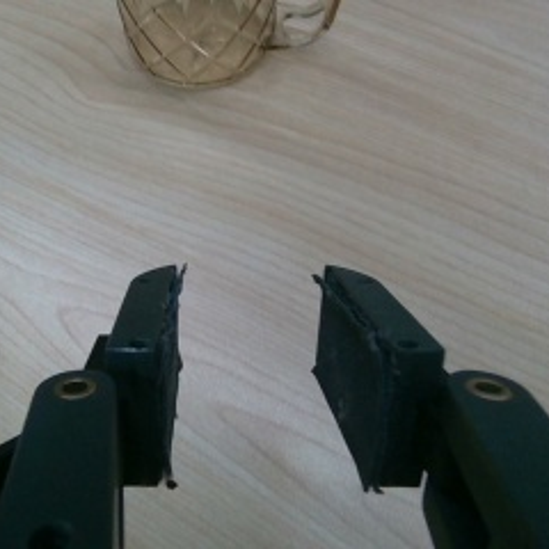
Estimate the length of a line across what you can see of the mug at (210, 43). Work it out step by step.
Real size ≈ 8.5 cm
Edge pixels: (129, 43), (309, 43)
Size in pixels = 309 - 129 = 180 px
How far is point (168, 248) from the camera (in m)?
0.19
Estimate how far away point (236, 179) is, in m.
0.21
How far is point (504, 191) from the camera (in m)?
0.20
